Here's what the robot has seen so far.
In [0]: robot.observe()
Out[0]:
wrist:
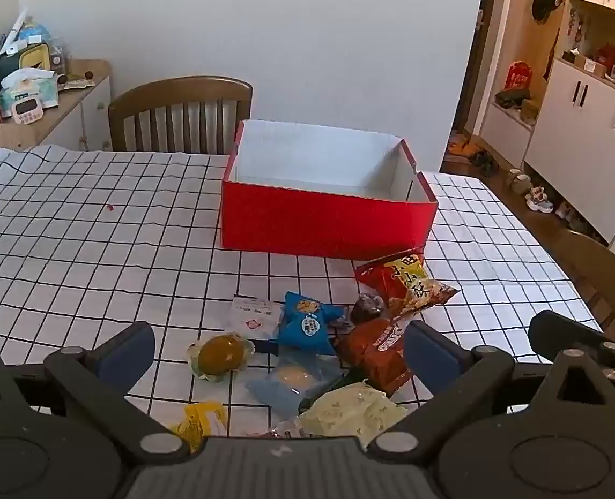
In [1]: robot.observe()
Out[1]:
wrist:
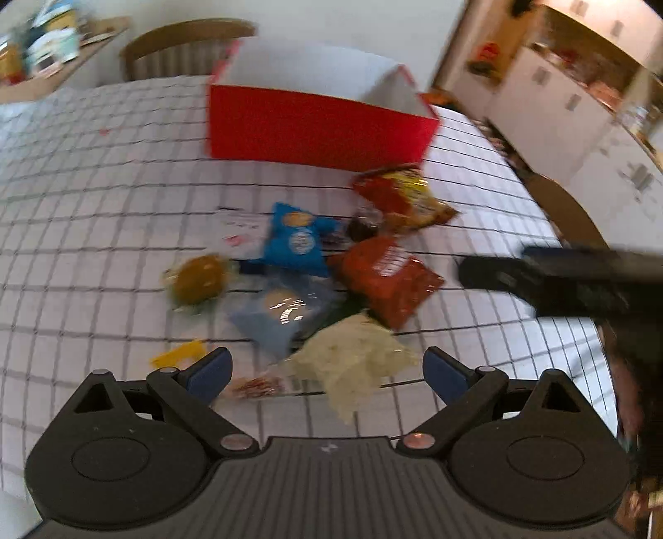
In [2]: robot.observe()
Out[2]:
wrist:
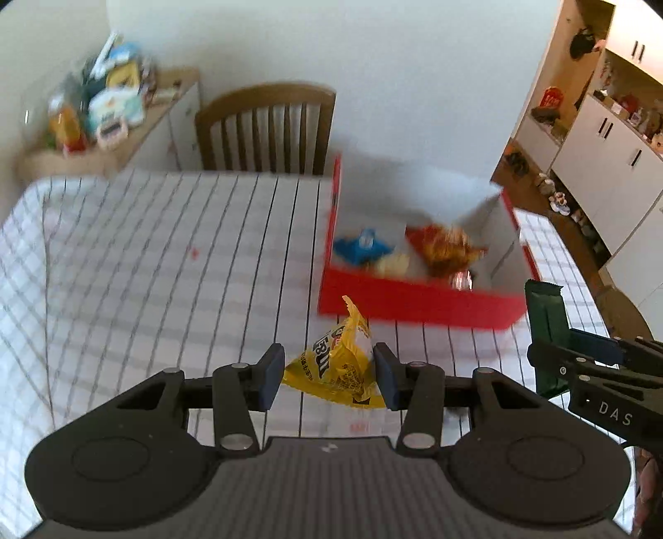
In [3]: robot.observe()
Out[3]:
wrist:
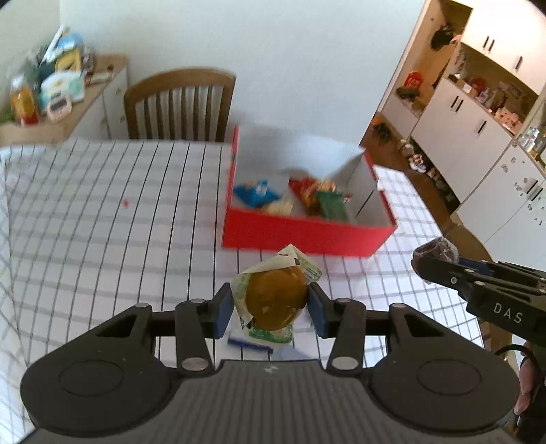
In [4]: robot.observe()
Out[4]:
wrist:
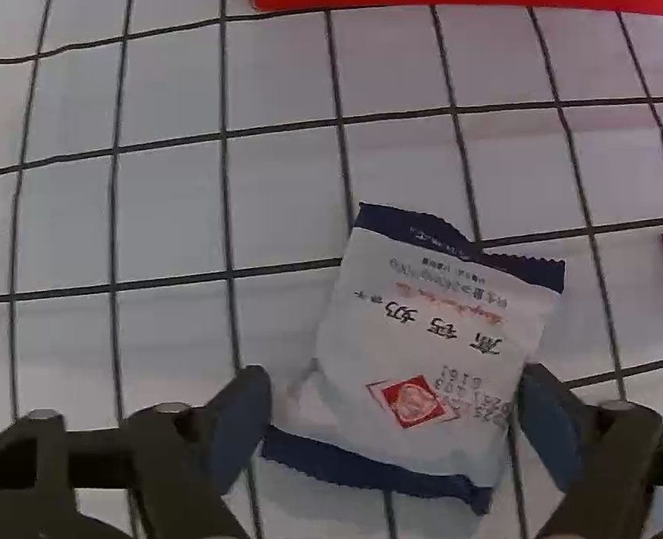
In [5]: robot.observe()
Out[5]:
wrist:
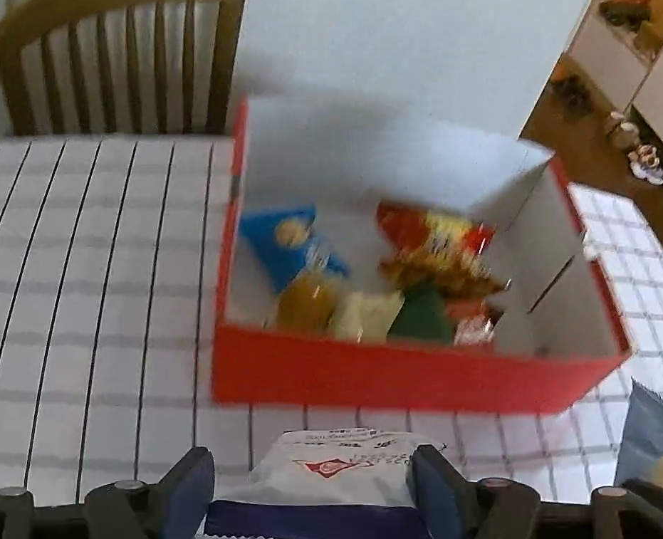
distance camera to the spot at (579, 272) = 397 millimeters
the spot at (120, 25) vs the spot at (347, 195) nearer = the spot at (347, 195)
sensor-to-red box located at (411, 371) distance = 316 millimeters
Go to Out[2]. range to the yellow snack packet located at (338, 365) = 134 millimeters
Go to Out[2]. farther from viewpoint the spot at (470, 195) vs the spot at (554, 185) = the spot at (554, 185)
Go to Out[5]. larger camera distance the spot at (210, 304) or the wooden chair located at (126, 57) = the wooden chair located at (126, 57)
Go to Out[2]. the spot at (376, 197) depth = 486 millimeters
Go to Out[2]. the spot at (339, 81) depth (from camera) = 957 millimeters
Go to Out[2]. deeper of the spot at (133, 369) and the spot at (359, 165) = the spot at (359, 165)
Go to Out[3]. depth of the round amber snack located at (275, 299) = 136 millimeters
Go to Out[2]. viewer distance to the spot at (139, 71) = 694 millimeters
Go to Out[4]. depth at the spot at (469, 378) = 156 millimeters
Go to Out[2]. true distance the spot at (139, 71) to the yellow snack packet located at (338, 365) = 1086 millimeters
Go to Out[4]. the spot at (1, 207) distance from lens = 185 millimeters
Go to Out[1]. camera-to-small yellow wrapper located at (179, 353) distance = 208 millimeters
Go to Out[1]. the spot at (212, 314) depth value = 255 millimeters
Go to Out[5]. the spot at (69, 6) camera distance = 701 millimeters
